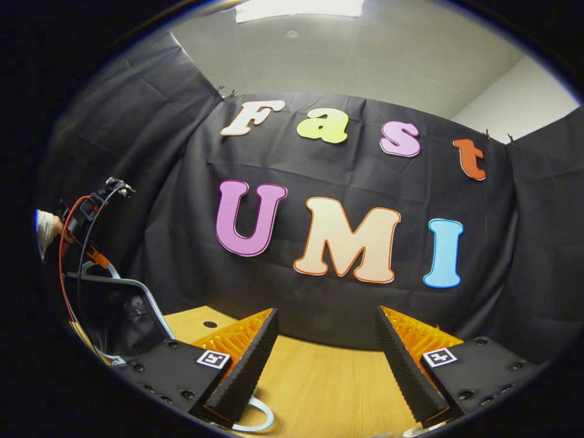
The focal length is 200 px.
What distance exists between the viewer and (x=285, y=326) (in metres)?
0.67

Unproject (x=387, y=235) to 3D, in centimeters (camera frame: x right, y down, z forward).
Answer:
(35.2, 6.8, 65.7)

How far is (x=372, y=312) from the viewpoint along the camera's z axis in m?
0.59

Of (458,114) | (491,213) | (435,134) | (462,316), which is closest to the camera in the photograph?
(462,316)

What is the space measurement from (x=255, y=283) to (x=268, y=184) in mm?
445

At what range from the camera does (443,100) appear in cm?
141.7

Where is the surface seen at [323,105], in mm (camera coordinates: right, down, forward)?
(138, -717, 900)

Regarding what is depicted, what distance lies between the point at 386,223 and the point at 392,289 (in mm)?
289

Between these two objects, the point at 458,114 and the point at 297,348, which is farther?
the point at 458,114

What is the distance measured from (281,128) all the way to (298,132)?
0.10 m

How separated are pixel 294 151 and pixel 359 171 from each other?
0.31 metres

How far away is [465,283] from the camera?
516mm

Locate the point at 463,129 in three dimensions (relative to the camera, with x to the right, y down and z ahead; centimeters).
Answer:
(96.0, -62.7, 68.5)

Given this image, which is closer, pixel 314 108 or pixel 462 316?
pixel 462 316

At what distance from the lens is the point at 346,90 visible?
2.02m

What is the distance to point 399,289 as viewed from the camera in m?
0.59

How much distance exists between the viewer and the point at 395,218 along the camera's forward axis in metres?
0.67

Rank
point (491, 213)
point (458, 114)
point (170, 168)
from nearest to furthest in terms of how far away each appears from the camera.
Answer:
point (491, 213) → point (170, 168) → point (458, 114)

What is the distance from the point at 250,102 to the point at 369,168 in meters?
0.89

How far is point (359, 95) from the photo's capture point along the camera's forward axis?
201.3 centimetres

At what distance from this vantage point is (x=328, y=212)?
28.12 inches

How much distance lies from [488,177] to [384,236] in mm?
728

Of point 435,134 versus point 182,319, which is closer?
point 182,319
